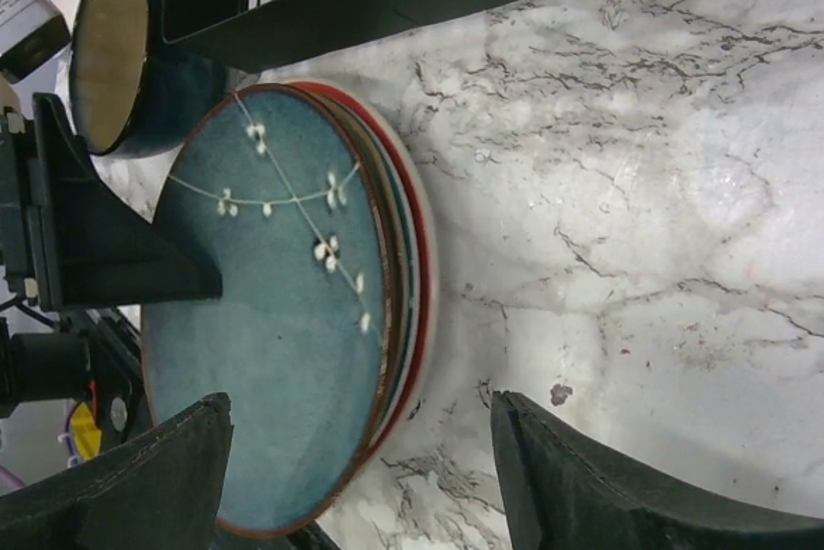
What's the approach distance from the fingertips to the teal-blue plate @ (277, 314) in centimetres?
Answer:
9.5 cm
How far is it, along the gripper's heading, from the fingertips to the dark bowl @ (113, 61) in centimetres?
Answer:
27.2 cm
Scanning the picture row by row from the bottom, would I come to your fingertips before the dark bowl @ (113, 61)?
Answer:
yep
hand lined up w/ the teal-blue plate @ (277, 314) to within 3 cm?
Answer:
nope
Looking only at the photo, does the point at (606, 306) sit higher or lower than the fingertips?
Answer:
higher
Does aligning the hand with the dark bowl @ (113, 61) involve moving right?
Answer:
nope
